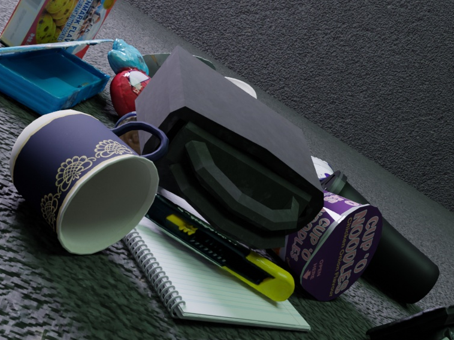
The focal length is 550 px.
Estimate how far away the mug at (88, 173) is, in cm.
41.9
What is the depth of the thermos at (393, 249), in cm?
81.9
